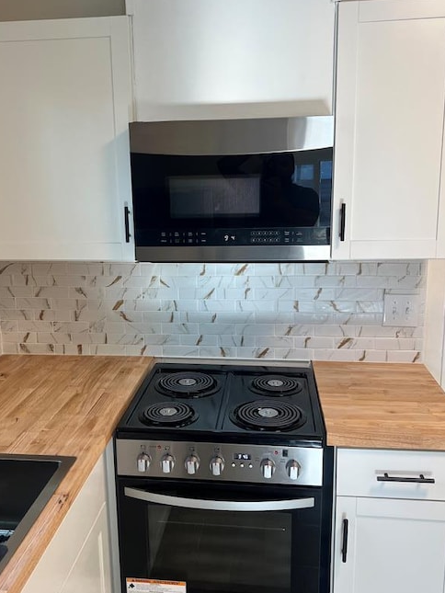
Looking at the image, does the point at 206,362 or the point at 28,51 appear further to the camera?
the point at 206,362

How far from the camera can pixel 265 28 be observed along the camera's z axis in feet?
5.73

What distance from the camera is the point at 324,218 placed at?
5.87ft

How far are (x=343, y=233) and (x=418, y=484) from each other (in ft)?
2.61

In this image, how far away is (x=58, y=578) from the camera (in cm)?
128

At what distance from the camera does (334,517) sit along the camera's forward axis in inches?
68.3

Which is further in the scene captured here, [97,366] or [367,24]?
[97,366]

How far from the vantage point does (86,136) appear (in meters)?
1.83

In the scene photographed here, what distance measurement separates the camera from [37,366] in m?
2.21

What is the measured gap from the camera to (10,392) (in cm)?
194

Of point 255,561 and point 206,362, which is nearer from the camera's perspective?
point 255,561

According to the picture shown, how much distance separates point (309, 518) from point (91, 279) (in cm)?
122

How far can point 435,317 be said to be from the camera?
225 centimetres

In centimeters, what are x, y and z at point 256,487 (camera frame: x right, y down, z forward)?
(10, 58, 170)

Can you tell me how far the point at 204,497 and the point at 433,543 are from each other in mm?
698

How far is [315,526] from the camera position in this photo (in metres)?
1.70

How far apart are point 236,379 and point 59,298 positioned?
31.6 inches

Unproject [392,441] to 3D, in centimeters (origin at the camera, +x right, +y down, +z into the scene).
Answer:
(49, 42, 165)

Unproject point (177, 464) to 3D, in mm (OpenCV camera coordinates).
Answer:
(-137, 515, 1721)

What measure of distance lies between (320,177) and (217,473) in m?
0.96

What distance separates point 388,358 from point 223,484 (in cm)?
89
